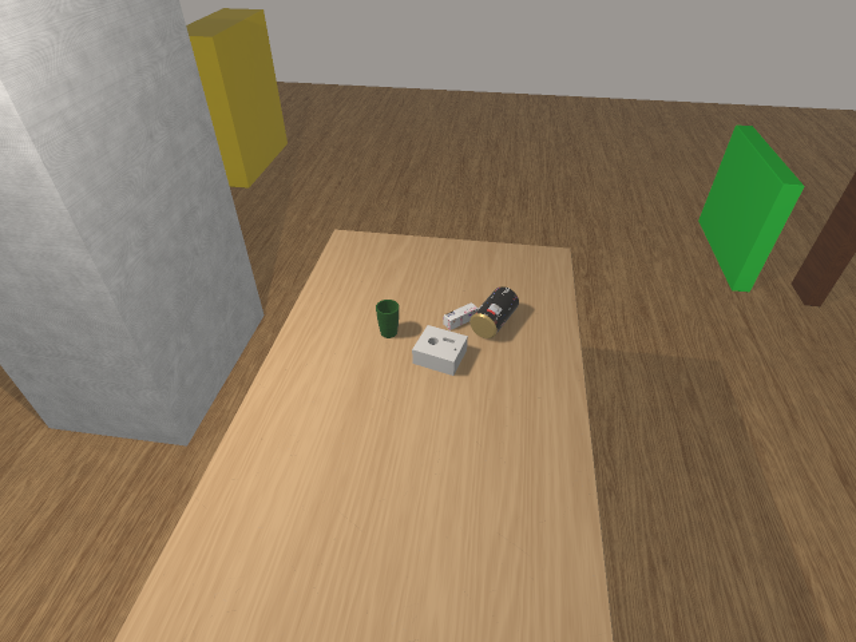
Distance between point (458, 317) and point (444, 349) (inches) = 5
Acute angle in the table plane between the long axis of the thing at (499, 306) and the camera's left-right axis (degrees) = 58
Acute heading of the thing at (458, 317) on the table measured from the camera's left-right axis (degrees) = 35
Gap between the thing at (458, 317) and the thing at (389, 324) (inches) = 4
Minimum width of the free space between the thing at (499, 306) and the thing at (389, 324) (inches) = 6
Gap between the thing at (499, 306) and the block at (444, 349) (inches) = 2
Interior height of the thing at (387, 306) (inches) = 3
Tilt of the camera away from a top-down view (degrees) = 49
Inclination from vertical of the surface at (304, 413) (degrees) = 90
